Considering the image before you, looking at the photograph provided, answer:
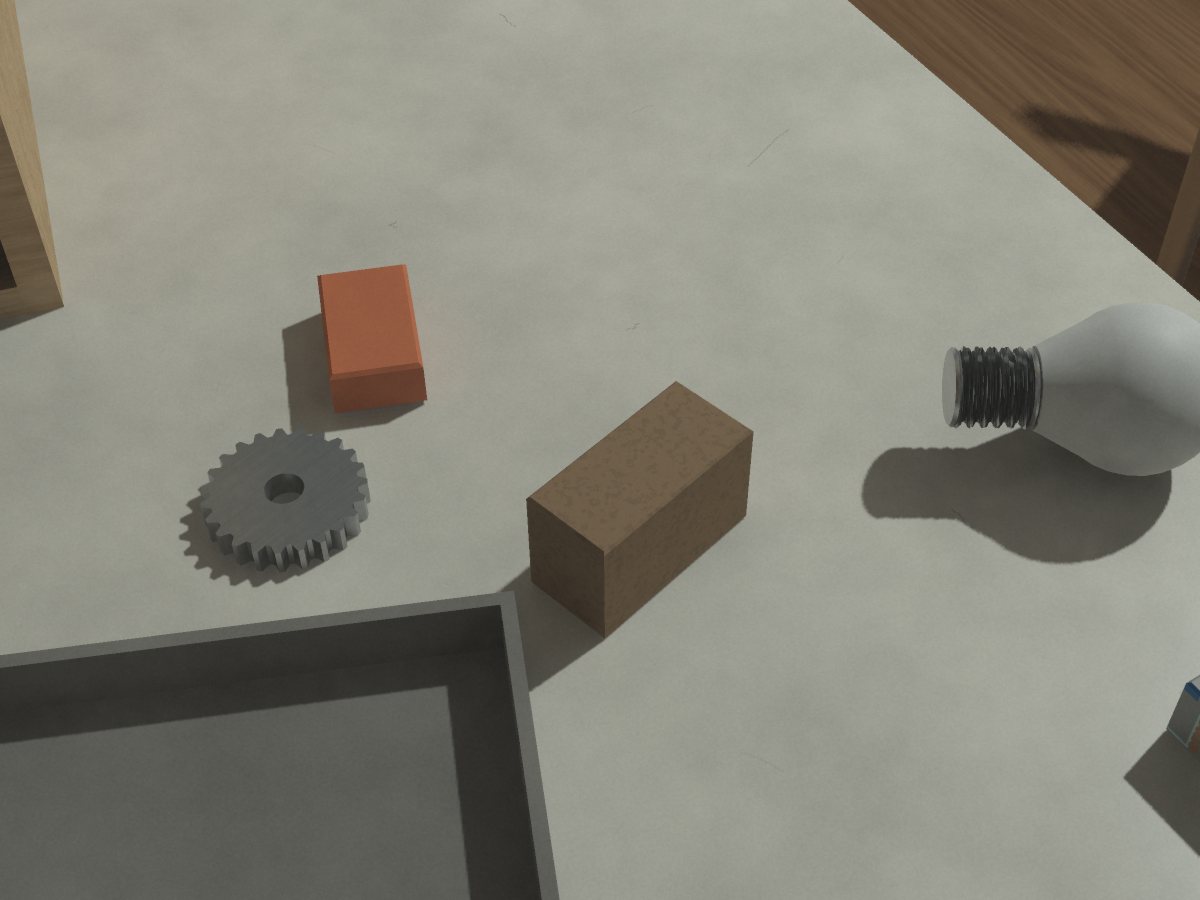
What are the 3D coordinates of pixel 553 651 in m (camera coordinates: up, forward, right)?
(-0.058, 0.490, -0.014)

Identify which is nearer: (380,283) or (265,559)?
(265,559)

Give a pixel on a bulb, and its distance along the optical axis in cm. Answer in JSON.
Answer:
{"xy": [1092, 388], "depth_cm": 50.2}

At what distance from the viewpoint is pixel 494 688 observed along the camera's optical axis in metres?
0.478

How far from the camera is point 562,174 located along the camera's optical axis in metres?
0.636

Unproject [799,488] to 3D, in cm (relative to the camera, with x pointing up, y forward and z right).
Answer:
(-1.2, 53.1, 6.3)

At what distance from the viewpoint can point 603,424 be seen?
0.550m

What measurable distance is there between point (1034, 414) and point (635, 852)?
182 millimetres

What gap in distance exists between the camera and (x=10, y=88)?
1.934ft

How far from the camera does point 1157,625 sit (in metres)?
0.494

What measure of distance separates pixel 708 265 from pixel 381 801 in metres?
0.238

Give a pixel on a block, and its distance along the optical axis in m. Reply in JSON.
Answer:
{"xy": [371, 338], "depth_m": 0.552}

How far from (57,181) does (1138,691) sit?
42.5 centimetres

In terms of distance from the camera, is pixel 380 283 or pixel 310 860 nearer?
pixel 310 860

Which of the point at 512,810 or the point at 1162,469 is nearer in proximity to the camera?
the point at 512,810

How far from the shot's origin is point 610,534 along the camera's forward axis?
467mm

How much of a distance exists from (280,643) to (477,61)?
0.304 metres

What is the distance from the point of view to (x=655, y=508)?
1.554 feet

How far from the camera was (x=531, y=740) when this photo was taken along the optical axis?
1.451 feet
